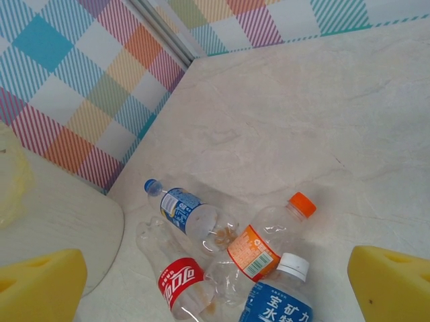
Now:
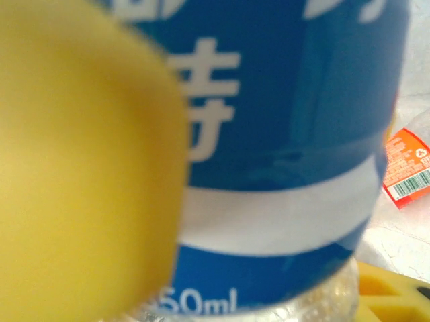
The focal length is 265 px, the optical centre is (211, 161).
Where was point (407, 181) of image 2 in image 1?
[253, 263]
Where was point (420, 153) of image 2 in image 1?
[257, 242]
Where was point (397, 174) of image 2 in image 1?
[246, 259]
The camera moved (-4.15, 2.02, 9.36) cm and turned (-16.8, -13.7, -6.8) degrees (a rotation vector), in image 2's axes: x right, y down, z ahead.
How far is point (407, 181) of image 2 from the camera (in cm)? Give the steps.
In image 1: (253, 263)
Lens distortion: small
With the camera's turn undone = (253, 263) rotated by (16.8, 13.7, 6.8) degrees = (309, 192)
Disparity in x = 309 - 407 = -98 px
Pixels from centre = 309 - 211 = 98 px
Depth = (focal length * move right - pixels from centre * move ahead) / disparity = (265 * (-4.15) - 98 * 9.36) / (-98) = (-1099.75 - 917.28) / (-98) = -2017.03 / (-98) = 20.6 cm
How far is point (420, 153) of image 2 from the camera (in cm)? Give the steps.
In image 1: (257, 242)
Lens distortion: small
With the camera's turn undone = (257, 242) rotated by (16.8, 13.7, 6.8) degrees = (317, 173)
Disparity in x = 317 - 420 = -103 px
Pixels from centre = 317 - 211 = 106 px
Depth = (focal length * move right - pixels from centre * move ahead) / disparity = (265 * (-4.15) - 106 * 9.36) / (-103) = (-1099.75 - 992.16) / (-103) = -2091.91 / (-103) = 20.3 cm
